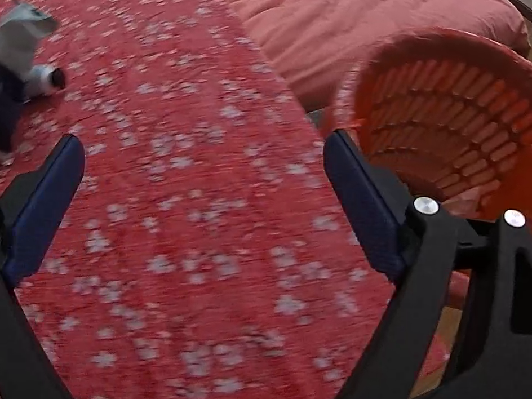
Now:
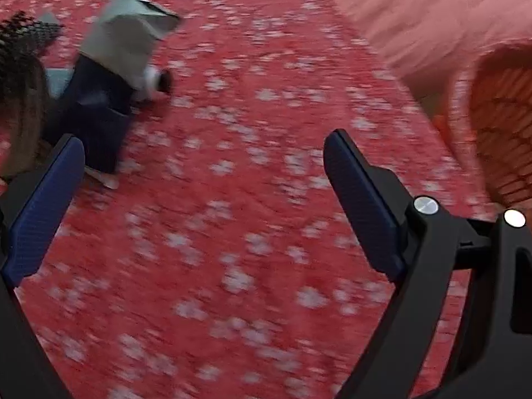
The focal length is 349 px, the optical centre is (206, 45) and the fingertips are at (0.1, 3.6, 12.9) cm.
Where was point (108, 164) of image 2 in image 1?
[4, 145]
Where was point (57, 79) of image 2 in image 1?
out of view
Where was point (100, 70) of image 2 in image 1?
out of view
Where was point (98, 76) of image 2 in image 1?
out of view
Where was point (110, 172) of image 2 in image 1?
[7, 152]
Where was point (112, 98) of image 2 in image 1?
[6, 90]
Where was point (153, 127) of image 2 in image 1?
[47, 117]
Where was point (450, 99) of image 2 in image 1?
[338, 89]
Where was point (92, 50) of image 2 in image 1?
out of view
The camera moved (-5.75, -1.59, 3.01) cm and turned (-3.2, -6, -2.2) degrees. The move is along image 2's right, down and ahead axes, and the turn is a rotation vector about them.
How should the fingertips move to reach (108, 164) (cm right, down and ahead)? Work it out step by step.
Match in image 1: (4, 145)
Lens distortion: too large to triangulate
Estimated depth ~ 17.2 cm
Right of the camera ~ -5.2 cm
Down from the camera ~ 6.3 cm
Offset = (right, down, depth) - fingertips = (-5.2, 6.3, 17.2) - (0.1, 3.6, 12.9) = (-5.3, 2.7, 4.3) cm
Between the fingers? no
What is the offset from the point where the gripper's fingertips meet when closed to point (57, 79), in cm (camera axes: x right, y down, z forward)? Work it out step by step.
Match in image 1: out of view, so can't triangulate
Estimated depth ~ 22.5 cm
Right of the camera ~ -10.3 cm
Down from the camera ~ 2.4 cm
Offset = (right, down, depth) - fingertips = (-10.3, 2.4, 22.5) - (0.1, 3.6, 12.9) = (-10.4, -1.2, 9.6) cm
Between the fingers? no
